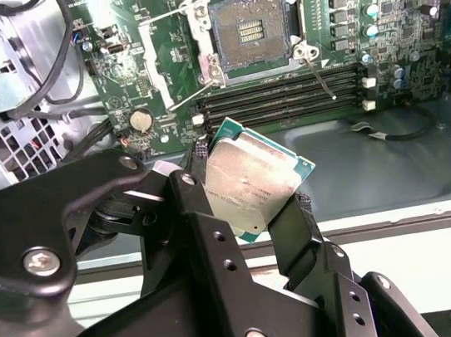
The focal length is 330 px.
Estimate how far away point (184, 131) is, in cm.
31.6
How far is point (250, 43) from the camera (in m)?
0.266
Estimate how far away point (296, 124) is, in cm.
30.8
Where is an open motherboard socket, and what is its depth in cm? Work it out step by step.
Location: (252, 33)
Opposite edges: (215, 37), (287, 26)
Apparent size = sqrt((287 - 215)^2 + (37 - 26)^2) = 73 px
Physical size ≈ 5.8 cm
Distance = focal length * physical size / apparent size = 330 * 5.8 / 73 = 26.2 cm
